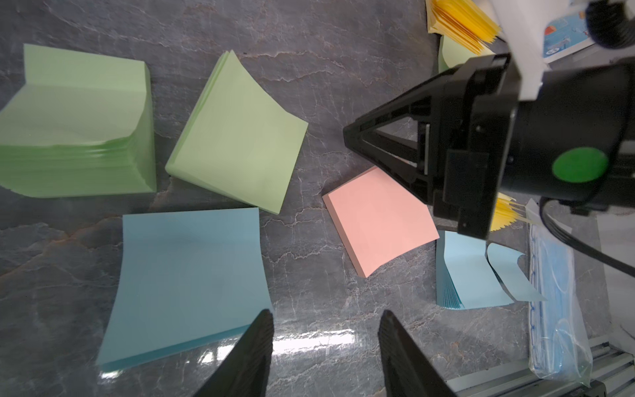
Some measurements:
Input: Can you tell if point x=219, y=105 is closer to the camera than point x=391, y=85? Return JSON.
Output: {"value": true}
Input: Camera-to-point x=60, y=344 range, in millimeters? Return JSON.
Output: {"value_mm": 114}
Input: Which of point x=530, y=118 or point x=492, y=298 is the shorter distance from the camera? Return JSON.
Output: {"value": "point x=530, y=118"}
